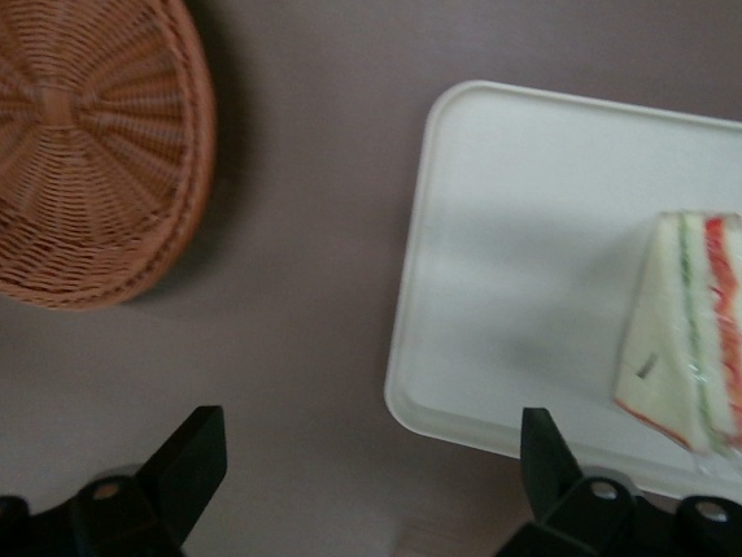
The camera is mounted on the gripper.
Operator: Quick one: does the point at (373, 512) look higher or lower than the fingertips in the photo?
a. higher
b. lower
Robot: b
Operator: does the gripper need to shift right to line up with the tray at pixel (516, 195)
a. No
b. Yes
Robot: b
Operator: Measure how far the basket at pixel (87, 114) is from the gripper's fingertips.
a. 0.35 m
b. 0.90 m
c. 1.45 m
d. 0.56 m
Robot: a
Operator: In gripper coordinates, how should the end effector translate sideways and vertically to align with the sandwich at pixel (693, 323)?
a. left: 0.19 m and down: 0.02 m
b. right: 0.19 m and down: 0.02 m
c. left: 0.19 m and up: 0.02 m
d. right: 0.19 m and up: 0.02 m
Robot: b
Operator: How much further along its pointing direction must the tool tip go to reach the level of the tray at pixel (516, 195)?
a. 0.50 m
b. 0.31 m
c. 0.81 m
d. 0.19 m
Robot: d
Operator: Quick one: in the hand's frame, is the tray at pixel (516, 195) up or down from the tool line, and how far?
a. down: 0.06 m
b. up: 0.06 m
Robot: b
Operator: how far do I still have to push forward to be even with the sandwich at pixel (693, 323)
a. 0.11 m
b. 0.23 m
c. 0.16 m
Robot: c
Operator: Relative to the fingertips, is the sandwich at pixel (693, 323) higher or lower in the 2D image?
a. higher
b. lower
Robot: a
